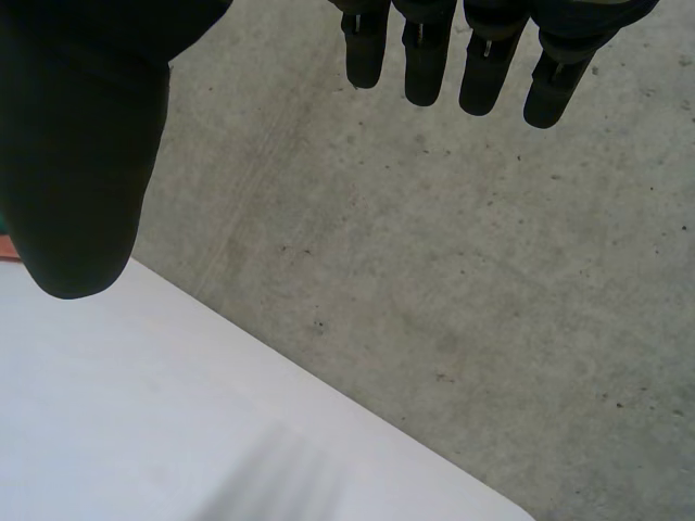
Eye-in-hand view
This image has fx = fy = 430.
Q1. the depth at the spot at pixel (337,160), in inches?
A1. 26.1 inches.

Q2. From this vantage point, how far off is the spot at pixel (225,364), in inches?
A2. It's roughly 22.6 inches from the lens.

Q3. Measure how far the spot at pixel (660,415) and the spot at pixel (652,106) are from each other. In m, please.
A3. My estimate is 0.427 metres.

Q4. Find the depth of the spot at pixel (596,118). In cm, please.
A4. 58.8 centimetres.

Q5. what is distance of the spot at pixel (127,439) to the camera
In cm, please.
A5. Somewhere near 36.7 centimetres.

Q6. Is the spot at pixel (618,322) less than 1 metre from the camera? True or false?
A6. True.

